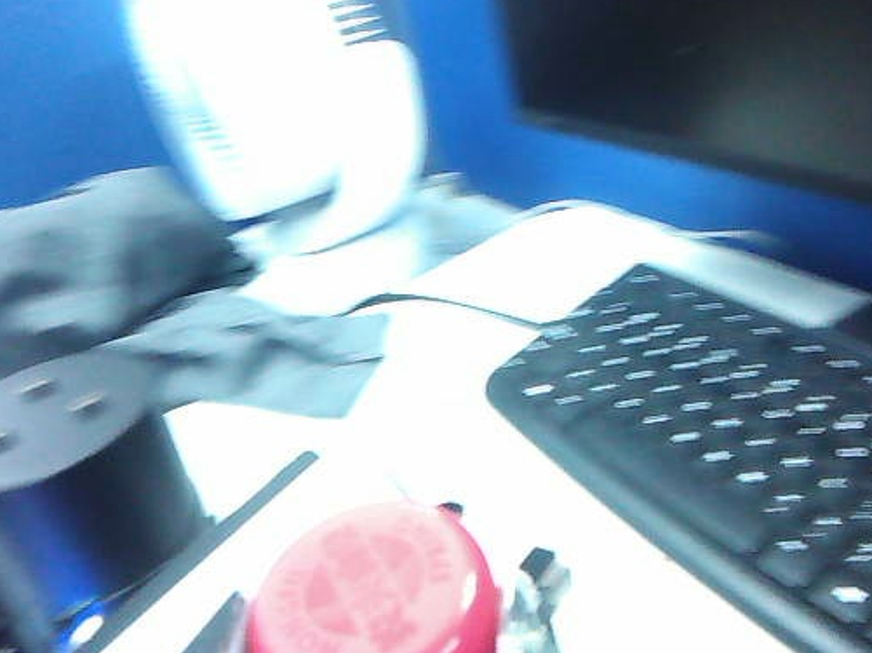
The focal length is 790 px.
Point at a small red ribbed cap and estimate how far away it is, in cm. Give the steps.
Position in the image: (373, 610)
Edge pixels: (251, 605), (500, 605)
Size in pixels = 500 - 251 = 249 px
Real size ≈ 2.9 cm
Depth = focal length × real size / size in pixels = 790 × 2.9 / 249 = 9.2 cm
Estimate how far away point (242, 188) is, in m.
0.610
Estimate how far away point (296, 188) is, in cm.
62.4
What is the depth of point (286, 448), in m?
0.480
